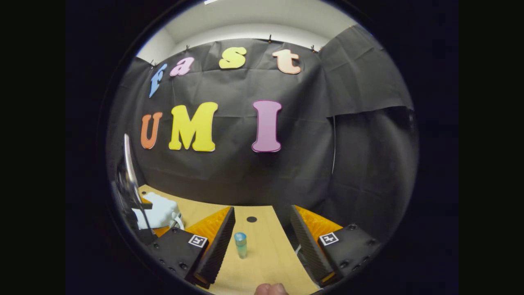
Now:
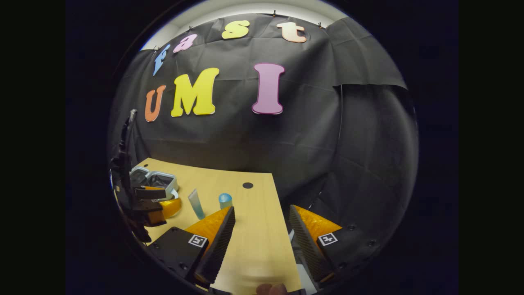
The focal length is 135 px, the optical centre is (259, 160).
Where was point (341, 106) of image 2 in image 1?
[334, 136]
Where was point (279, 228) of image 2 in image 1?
[288, 253]
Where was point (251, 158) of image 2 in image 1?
[252, 193]
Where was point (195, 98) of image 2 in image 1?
[194, 133]
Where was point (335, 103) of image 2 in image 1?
[329, 133]
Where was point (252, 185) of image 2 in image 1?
[256, 219]
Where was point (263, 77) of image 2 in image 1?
[262, 116]
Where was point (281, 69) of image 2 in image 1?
[279, 105]
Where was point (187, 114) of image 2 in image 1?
[186, 149]
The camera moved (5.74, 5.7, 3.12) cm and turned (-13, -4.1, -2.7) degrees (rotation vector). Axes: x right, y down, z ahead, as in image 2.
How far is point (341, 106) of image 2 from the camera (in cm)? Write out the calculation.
In image 1: (334, 136)
Lens distortion: too large to triangulate
Depth ~ 70.3 cm
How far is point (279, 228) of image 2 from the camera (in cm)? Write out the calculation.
In image 1: (288, 253)
Lens distortion: too large to triangulate
Depth ~ 43.3 cm
